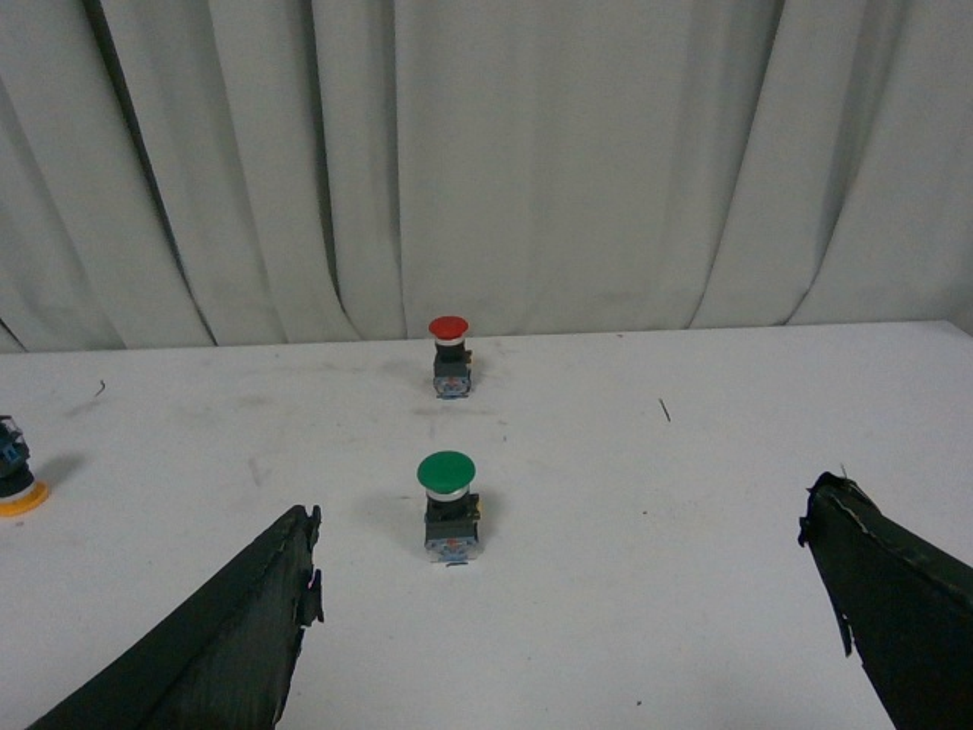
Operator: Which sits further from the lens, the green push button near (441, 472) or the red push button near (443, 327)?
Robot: red push button
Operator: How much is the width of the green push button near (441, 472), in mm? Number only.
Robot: 37
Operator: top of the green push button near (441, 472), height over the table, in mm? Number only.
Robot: 81
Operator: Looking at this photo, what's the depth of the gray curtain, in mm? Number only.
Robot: 581
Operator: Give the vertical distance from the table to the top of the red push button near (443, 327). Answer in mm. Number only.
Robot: 78
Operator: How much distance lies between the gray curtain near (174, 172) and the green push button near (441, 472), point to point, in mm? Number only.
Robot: 420
